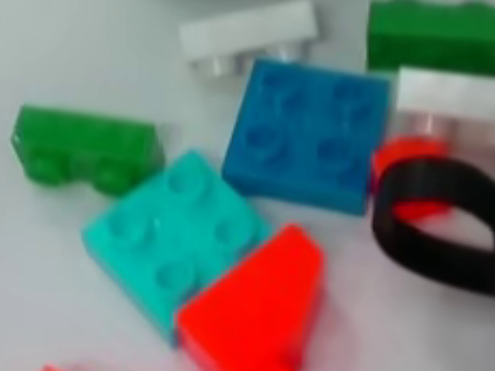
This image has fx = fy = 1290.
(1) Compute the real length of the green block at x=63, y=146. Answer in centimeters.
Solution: 3.4 cm
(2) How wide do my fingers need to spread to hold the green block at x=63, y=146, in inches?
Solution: 0.6 in
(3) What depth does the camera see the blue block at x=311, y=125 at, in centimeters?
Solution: 28.3 cm
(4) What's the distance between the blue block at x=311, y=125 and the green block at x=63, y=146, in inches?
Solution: 2.1 in
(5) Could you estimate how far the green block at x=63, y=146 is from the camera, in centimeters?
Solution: 28.4 cm
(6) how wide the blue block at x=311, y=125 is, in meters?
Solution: 0.030 m
